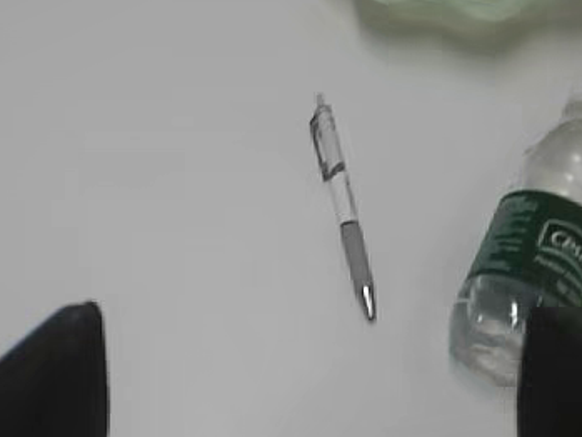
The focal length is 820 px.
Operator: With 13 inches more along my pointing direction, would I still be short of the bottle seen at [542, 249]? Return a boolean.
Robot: False
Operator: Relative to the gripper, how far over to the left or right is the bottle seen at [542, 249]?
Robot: The side offset from the fingertips to the bottle seen at [542, 249] works out to 4.5 inches to the right.
